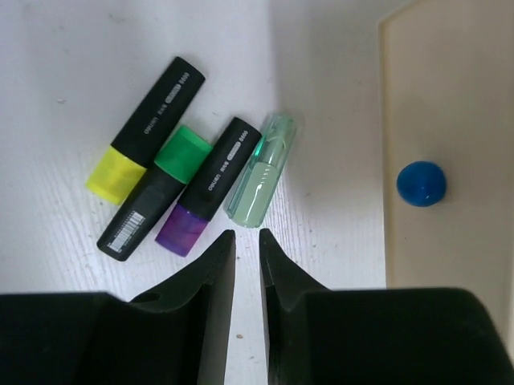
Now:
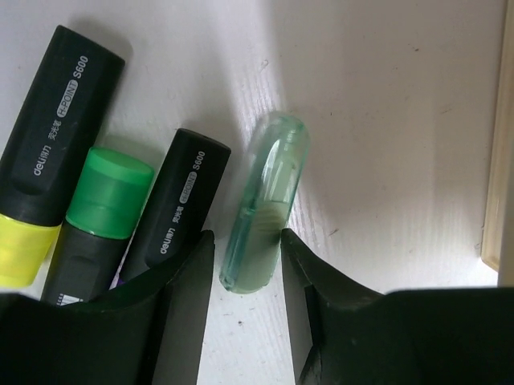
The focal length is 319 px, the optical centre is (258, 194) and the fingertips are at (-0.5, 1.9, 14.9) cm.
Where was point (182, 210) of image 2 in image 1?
[227, 164]
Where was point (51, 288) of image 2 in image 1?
[130, 209]
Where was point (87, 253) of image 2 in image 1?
[159, 187]
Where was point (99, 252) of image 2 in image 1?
[167, 186]
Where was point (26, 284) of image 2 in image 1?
[118, 203]
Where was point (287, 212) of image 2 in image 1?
[278, 175]
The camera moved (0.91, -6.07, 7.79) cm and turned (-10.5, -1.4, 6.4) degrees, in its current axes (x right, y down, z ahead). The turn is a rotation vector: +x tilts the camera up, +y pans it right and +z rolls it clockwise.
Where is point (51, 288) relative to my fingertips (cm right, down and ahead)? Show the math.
Match in image 1: (130, 209)
Lens distortion: small
Without the rotation = (130, 209) rotated by (10.5, 1.4, -6.4) degrees = (138, 164)
Disparity in y = 164 − 288 = -124 px
Pixels from centre = 164 − 194 = -30 px
Depth = (focal length × move down − pixels from centre × move ahead) / disparity = (319 × (-6.07) − (-30) × 7.79) / (-124) = (-1936.33 − (-233.7)) / (-124) = -1702.63 / (-124) = 13.7 cm
Right of the camera = (x − centre x) × depth / focal length = (51 − 258) × 13.7 / 319 = -8.9 cm
Down from the camera = (y − centre y) × depth / focal length = (288 − 194) × 13.7 / 319 = 4.0 cm
From the fingertips = (right, down, depth) − fingertips = (-8.9, 4.0, 13.7) − (-0.5, 1.9, 14.9) = (-8.4, 2.1, -1.2) cm
If I closed now, would that point be between the fingertips? no
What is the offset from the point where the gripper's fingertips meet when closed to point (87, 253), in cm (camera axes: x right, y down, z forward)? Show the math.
Match in image 1: (159, 187)
Lens distortion: small
Without the rotation = (159, 187) rotated by (10.5, 1.4, -6.4) degrees = (162, 139)
Disparity in y = 139 − 253 = -114 px
Pixels from centre = 139 − 194 = -55 px
Depth = (focal length × move down − pixels from centre × move ahead) / disparity = (319 × (-6.07) − (-55) × 7.79) / (-114) = (-1936.33 − (-428.45)) / (-114) = -1507.88 / (-114) = 13.2 cm
Right of the camera = (x − centre x) × depth / focal length = (87 − 258) × 13.2 / 319 = -7.1 cm
Down from the camera = (y − centre y) × depth / focal length = (253 − 194) × 13.2 / 319 = 2.4 cm
From the fingertips = (right, down, depth) − fingertips = (-7.1, 2.4, 13.2) − (-0.5, 1.9, 14.9) = (-6.6, 0.5, -1.7) cm
If I closed now, would that point be between the fingertips? no
